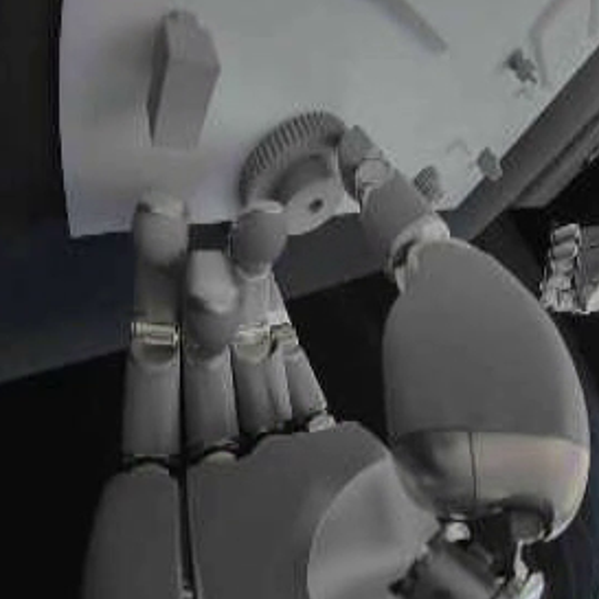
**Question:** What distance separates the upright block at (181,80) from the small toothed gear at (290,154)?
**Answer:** That's roughly 64 mm.

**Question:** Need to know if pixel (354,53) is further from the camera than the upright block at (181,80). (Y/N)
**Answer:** Y.

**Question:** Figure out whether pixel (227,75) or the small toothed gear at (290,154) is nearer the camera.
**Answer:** Pixel (227,75), by the look of it.

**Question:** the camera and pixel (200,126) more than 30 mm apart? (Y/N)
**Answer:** Y.

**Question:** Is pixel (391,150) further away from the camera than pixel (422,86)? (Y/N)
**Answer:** Y.

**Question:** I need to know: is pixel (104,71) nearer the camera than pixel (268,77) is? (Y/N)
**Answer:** Y.

